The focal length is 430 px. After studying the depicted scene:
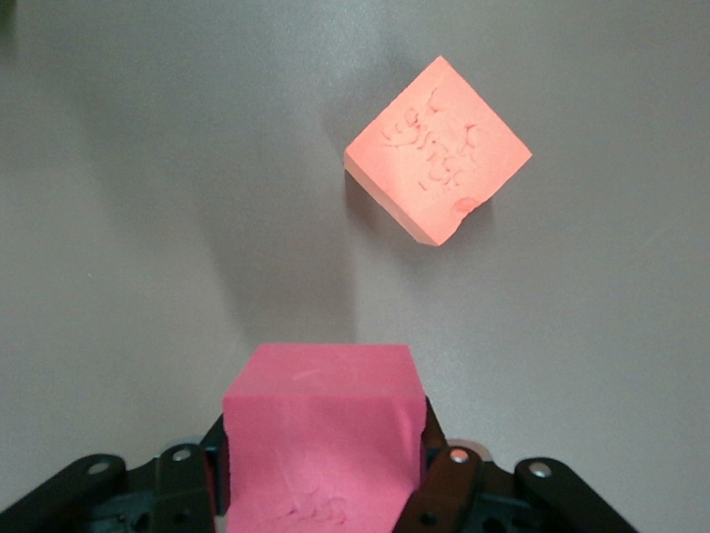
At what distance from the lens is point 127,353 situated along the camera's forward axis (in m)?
0.26

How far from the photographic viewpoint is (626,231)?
258 millimetres

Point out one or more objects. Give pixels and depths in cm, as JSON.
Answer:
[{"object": "orange block", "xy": [438, 150], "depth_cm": 19.3}]

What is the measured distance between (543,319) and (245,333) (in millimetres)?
181

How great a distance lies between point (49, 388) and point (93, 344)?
0.127ft

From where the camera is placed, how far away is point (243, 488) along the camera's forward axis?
0.407ft

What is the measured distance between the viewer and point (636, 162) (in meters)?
0.25

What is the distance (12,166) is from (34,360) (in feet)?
0.37

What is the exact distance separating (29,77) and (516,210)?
28.6 cm

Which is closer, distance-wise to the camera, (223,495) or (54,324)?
(223,495)

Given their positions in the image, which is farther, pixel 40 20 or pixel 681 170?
pixel 681 170

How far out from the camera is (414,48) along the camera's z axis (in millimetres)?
243

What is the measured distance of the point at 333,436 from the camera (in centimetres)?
12.2

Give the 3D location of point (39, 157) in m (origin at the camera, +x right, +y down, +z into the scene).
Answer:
(-0.181, -0.065, 0.242)

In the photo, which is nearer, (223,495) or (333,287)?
(223,495)

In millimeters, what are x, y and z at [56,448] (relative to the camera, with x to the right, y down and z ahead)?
(-185, 108, 261)

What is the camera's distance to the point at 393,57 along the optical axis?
243 mm

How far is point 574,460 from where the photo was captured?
0.898 feet
